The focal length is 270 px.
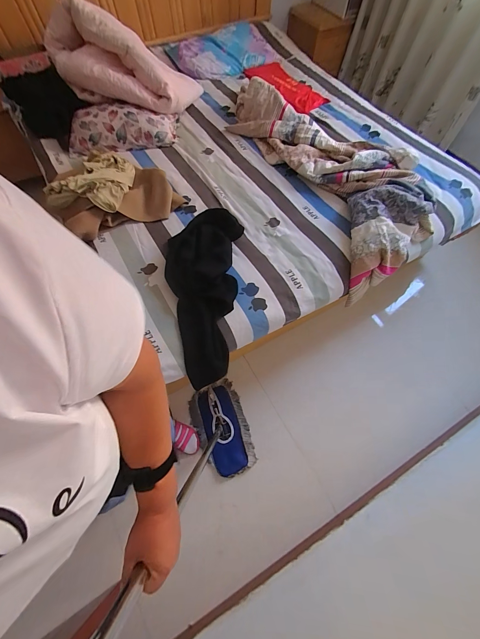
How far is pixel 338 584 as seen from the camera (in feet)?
2.550

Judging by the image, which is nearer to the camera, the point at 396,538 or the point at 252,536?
the point at 396,538

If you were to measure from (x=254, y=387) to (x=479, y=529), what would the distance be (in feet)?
2.892

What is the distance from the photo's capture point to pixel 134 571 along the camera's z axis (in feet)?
1.199

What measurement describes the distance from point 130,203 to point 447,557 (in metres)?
1.588

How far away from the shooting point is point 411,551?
776 millimetres

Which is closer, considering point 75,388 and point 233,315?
point 75,388

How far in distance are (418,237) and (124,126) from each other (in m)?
1.443

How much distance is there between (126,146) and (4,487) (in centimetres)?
157.3

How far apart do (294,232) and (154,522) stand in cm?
105.8

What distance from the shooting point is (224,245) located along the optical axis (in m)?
0.921

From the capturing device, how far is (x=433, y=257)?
1.977 m

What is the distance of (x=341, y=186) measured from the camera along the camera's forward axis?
3.939ft

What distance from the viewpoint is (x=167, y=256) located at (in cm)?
102.0

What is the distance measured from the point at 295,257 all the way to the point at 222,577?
128.6 cm

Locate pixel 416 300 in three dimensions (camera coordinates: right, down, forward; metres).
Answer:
(1.316, -0.142, 2.002)

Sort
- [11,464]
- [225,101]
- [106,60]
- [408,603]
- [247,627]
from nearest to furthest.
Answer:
[11,464], [408,603], [247,627], [106,60], [225,101]

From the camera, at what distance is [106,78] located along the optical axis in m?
1.276

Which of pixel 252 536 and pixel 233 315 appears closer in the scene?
pixel 233 315

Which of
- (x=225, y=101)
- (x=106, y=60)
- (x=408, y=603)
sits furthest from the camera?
(x=225, y=101)

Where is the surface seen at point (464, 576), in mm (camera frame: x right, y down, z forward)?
(545, 624, 651)

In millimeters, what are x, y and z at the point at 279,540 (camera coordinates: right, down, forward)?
(158, 894, 1084)

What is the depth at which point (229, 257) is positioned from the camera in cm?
90.2
